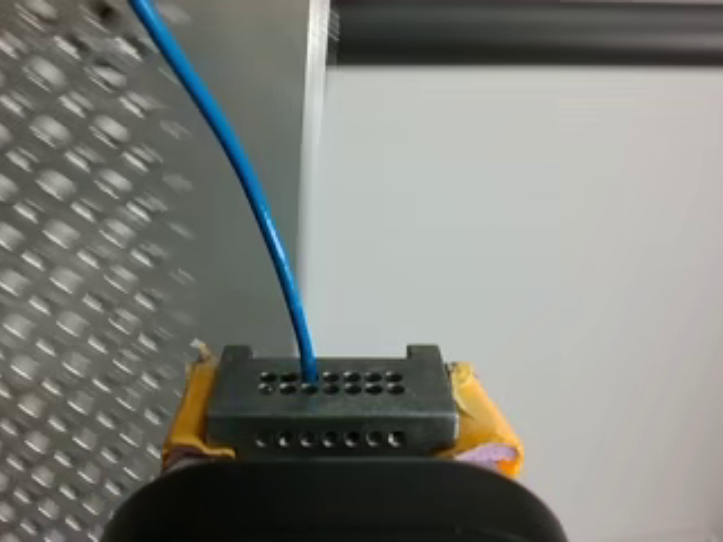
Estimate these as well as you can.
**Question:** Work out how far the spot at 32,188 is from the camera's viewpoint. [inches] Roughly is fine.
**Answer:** 9 in

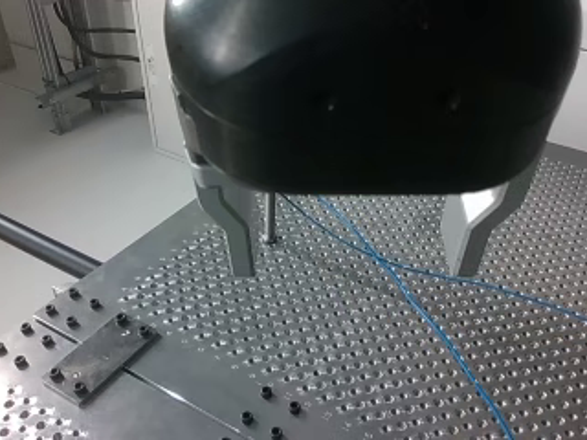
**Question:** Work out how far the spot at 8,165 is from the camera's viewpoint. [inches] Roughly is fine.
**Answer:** 81 in

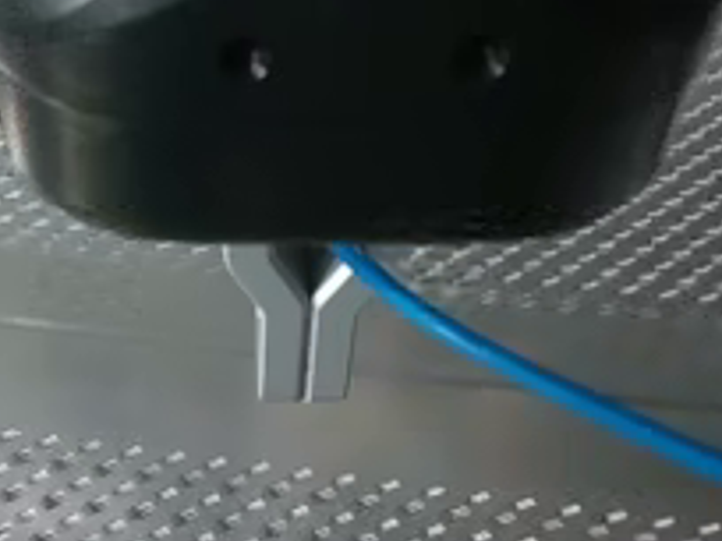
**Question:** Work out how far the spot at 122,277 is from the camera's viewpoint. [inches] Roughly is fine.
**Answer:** 22 in

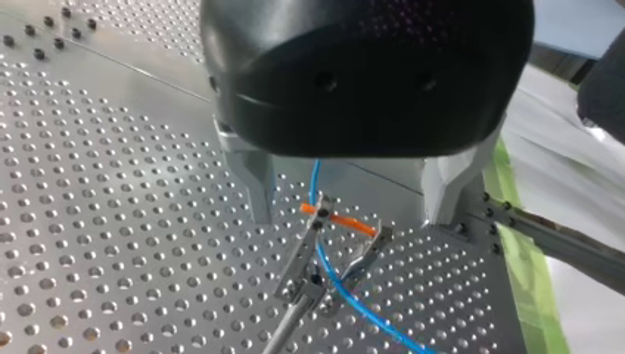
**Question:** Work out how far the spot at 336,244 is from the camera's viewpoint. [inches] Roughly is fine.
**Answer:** 16 in

